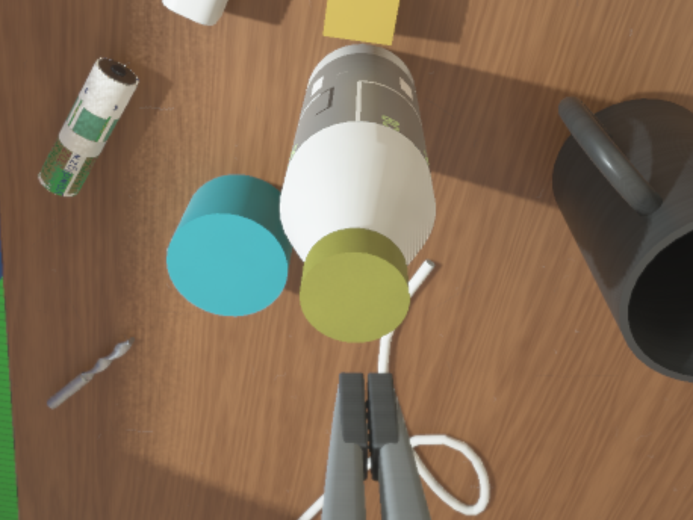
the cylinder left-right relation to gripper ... left
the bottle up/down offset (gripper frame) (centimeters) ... up: 2.3
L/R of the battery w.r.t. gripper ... left
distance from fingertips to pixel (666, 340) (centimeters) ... 17.5
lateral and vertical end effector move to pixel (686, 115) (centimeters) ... right: 14.9 / up: 0.8
